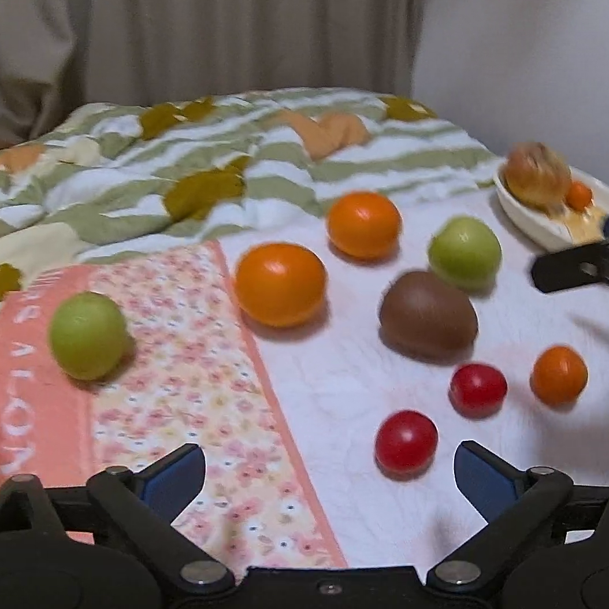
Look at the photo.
If tape were laid horizontally from the left edge of the picture, which would it reach using less tape, the apple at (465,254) or the small orange fruit at (279,278)?
The small orange fruit.
Is the horizontal gap from the small red fruit at (478,390) to the left edge bigger than half the image width?
Yes.
If you reflected this image in a mirror held along its bottom edge, would the reflection show the small orange fruit at (279,278) to the left or right of the apple?
Left.
Where, left or right, would the small red fruit at (478,390) be in a left-right mirrored copy of the picture?
Left.
